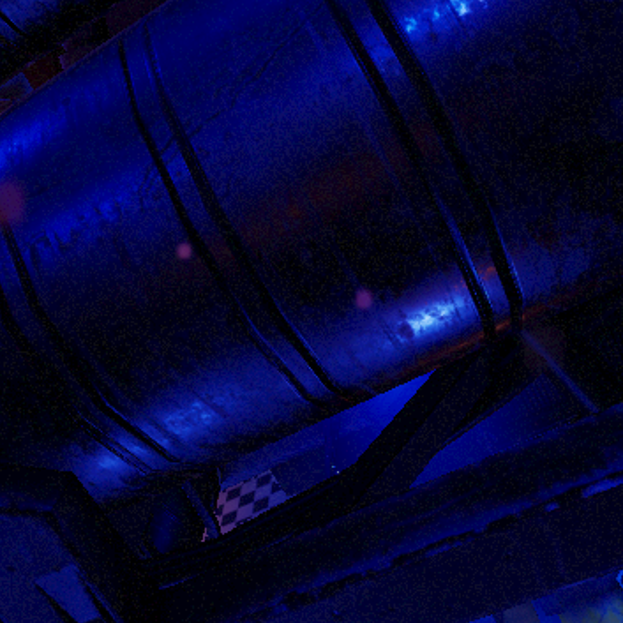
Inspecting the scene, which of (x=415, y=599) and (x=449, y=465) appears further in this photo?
(x=449, y=465)

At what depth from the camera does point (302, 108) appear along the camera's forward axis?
115 centimetres

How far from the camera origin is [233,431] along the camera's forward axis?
4.96 feet

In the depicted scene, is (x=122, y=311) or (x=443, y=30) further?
(x=122, y=311)

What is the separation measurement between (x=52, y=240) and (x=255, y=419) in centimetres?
68

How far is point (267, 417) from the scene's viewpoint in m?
1.50

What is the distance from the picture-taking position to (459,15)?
109 centimetres

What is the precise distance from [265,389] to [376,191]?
0.57m

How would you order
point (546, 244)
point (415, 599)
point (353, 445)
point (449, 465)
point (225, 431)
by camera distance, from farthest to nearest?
point (449, 465), point (353, 445), point (225, 431), point (546, 244), point (415, 599)

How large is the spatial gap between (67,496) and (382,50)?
1164mm

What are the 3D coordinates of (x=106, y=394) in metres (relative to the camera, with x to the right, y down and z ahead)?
(-0.50, 0.20, 1.34)

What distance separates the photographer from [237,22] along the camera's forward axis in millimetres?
1210

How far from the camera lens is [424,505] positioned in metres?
1.27

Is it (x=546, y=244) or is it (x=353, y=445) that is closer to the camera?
(x=546, y=244)

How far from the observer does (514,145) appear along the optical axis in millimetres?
1145

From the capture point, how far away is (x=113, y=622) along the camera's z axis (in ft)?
4.13

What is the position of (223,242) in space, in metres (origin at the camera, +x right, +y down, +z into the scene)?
(-0.20, -0.15, 1.21)

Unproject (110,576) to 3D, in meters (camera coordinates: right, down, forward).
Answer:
(-0.45, 0.58, 1.26)

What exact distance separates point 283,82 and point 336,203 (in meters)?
0.28

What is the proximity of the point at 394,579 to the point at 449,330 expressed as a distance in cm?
56

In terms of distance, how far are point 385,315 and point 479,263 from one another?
0.23 metres

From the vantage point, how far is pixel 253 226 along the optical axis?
1.20 m

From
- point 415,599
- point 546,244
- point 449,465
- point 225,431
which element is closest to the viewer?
point 415,599
